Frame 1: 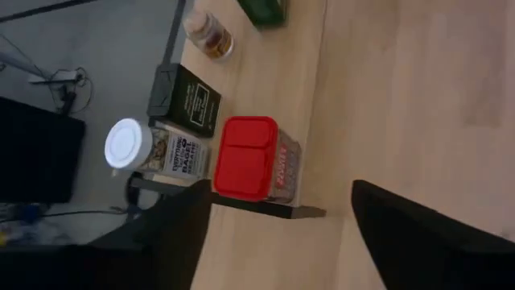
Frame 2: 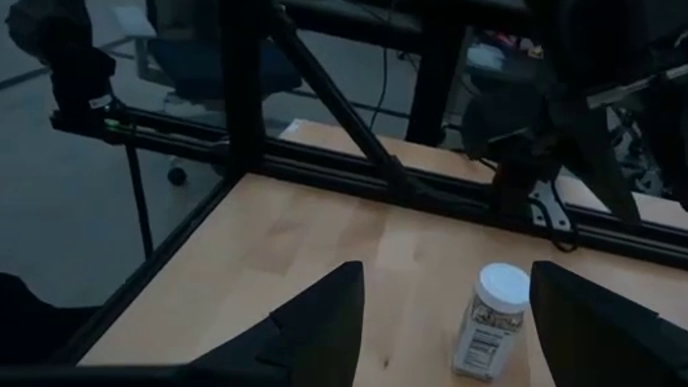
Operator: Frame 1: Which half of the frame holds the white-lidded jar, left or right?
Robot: Left
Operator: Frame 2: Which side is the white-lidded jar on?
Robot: Right
